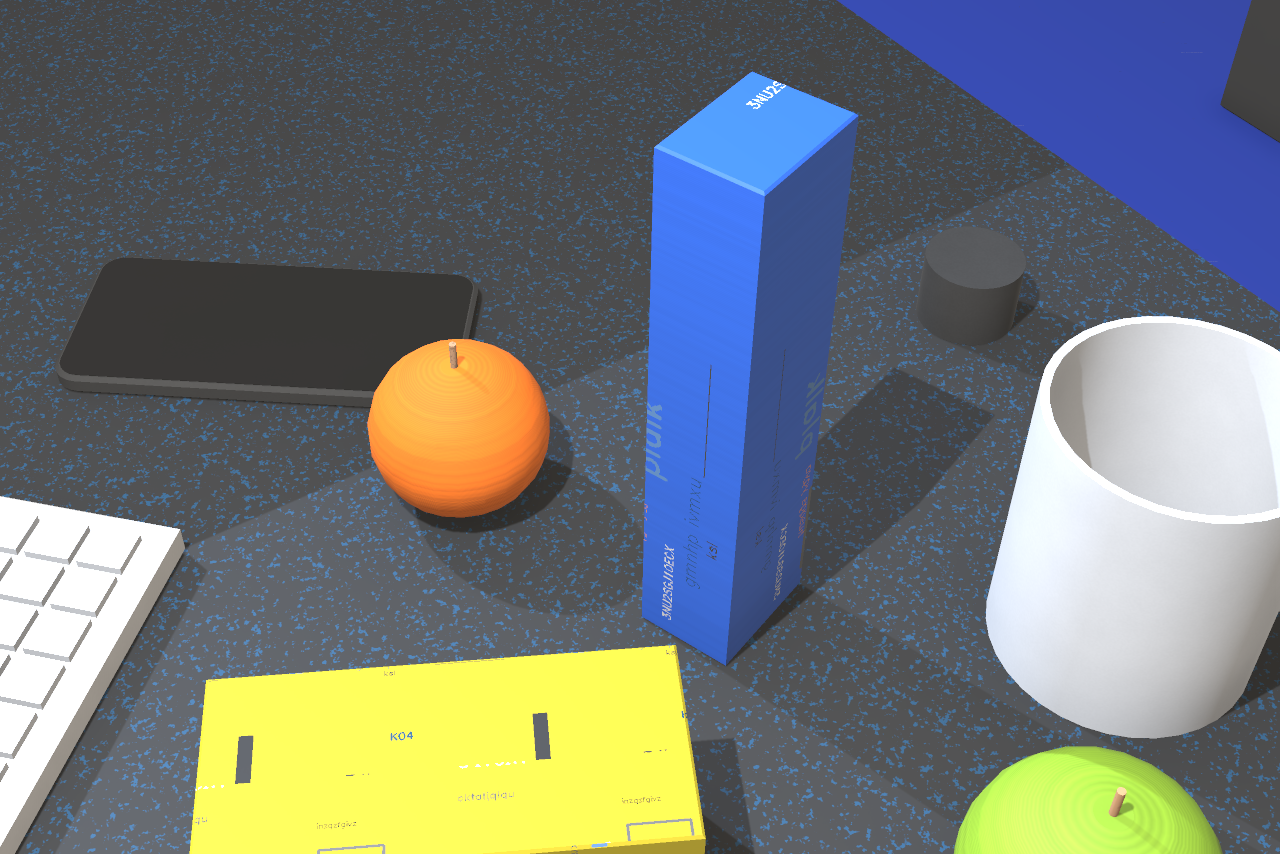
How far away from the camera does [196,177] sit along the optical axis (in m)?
0.753

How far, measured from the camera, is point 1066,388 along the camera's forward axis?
0.540m

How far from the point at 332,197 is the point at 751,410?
0.325m

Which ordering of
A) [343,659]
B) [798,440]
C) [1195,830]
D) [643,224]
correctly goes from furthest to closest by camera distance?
[643,224]
[343,659]
[798,440]
[1195,830]

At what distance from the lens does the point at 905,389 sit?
66.1 centimetres

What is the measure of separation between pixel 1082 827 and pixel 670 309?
178 mm

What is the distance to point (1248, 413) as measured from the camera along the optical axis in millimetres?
543

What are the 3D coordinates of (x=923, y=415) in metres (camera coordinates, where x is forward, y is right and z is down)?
(0.650, 0.109, -0.004)

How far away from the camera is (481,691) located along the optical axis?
464mm

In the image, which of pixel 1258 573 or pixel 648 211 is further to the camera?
pixel 648 211

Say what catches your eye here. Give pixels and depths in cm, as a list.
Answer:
- box [739, 354]: 46.8 cm

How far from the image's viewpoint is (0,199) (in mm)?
739

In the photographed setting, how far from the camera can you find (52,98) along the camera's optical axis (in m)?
0.796

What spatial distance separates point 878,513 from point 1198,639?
5.36 inches

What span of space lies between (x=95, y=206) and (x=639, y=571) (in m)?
0.314

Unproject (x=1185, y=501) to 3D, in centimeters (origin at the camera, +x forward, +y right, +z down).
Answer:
(58.1, 18.8, 2.6)

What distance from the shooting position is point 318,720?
456mm

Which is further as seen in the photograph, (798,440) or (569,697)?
(798,440)
